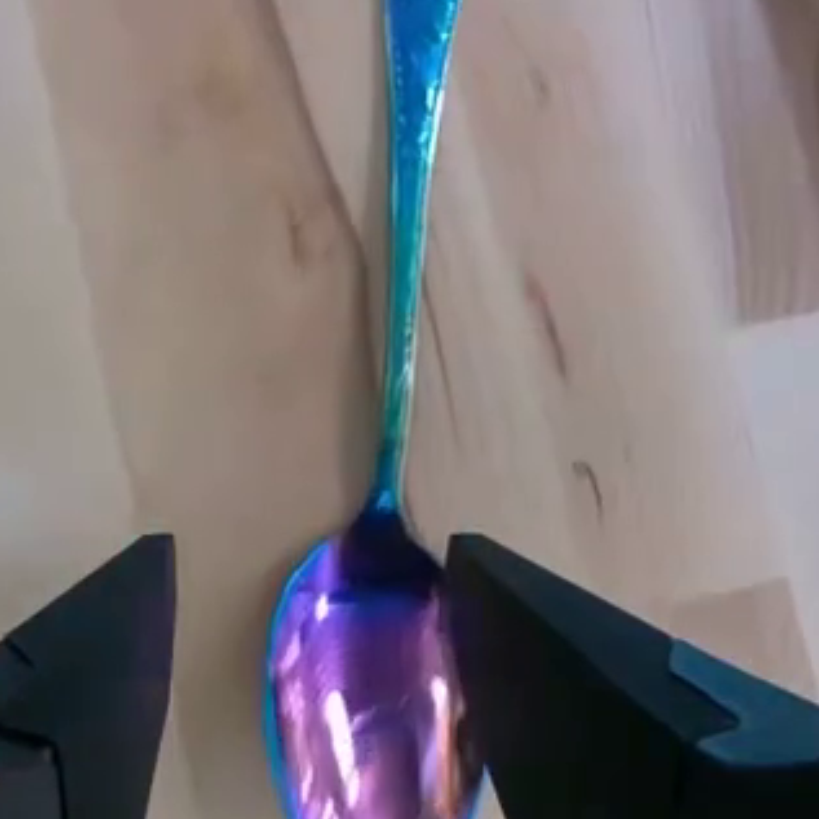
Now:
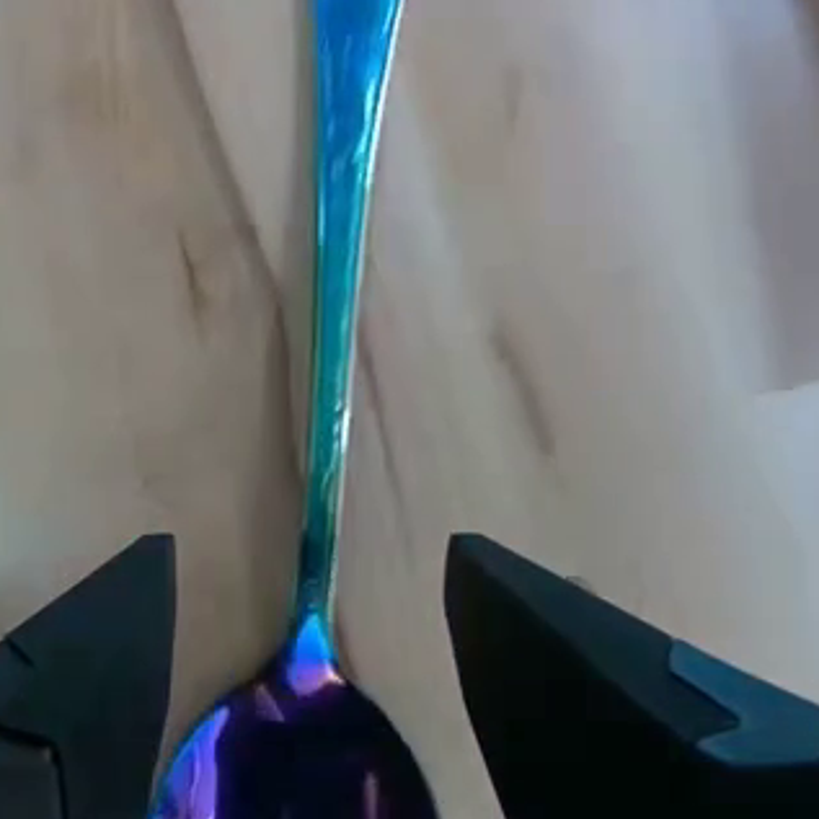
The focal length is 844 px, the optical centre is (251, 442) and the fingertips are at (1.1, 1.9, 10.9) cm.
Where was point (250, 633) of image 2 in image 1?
[340, 497]
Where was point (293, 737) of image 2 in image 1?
[375, 575]
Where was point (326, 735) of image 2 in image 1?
[394, 581]
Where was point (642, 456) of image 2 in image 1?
[639, 378]
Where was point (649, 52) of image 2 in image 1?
[647, 48]
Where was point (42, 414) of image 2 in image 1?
[183, 346]
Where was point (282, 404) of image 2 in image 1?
[364, 336]
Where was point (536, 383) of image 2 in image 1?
[557, 321]
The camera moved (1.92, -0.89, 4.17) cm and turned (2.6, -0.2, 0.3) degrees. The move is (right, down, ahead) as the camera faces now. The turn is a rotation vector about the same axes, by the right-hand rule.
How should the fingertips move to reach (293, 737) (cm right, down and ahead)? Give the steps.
In image 1: (375, 575)
Lens distortion: small
Corrected for the turn = (375, 575) rotated by (-2.6, 0.2, -0.3) degrees = (380, 614)
Shift in y = 614 − 737 = -123 px
Pixels from centre = 614 − 442 = 172 px
Depth = (focal length × move down − pixels from centre × move ahead) ÷ shift = (844 × (-0.89) − 172 × 4.17) ÷ (-123) = (-751.16 − 717.24) ÷ (-123) = -1468.4 ÷ (-123) = 11.9 cm
Right of the camera = (x − centre x) × depth ÷ focal length = (293 − 251) × 11.9 ÷ 844 = 0.6 cm
Down from the camera = (y − centre y) × depth ÷ focal length = (737 − 442) × 11.9 ÷ 844 = 4.2 cm
Offset = (right, down, depth) − fingertips = (0.6, 4.2, 11.9) − (1.1, 1.9, 10.9) = (-0.5, 2.3, 1.0) cm
Would the fingertips close on that exact spot? no
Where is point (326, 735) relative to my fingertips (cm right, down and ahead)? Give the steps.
In image 1: (394, 581)
Lens distortion: small
Corrected for the turn = (394, 581) rotated by (-2.6, 0.2, -0.3) degrees = (399, 620)
Shift in y = 620 − 735 = -115 px
Pixels from centre = 620 − 442 = 178 px
Depth = (focal length × move down − pixels from centre × move ahead) ÷ shift = (844 × (-0.89) − 178 × 4.17) ÷ (-115) = (-751.16 − 742.26) ÷ (-115) = -1493.42 ÷ (-115) = 13.0 cm
Right of the camera = (x − centre x) × depth ÷ focal length = (326 − 251) × 13.0 ÷ 844 = 1.2 cm
Down from the camera = (y − centre y) × depth ÷ focal length = (735 − 442) × 13.0 ÷ 844 = 4.5 cm
Offset = (right, down, depth) − fingertips = (1.2, 4.5, 13.0) − (1.1, 1.9, 10.9) = (0.1, 2.6, 2.1) cm
Would the fingertips close on that exact spot? no
